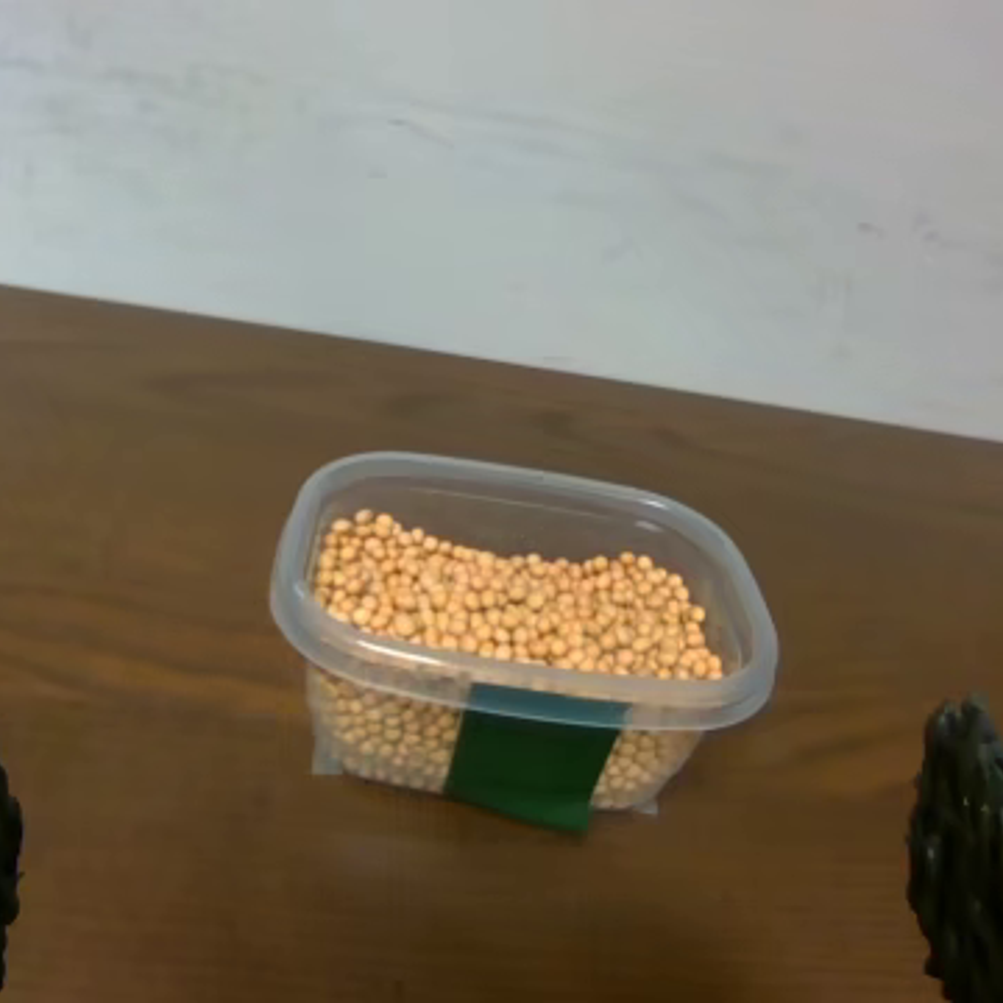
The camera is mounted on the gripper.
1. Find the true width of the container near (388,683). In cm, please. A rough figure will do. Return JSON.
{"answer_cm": 15}
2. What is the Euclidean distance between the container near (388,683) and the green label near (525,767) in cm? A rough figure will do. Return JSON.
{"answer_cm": 6}
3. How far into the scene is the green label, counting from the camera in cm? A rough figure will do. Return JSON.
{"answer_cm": 28}
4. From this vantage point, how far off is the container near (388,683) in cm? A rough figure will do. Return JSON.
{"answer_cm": 25}
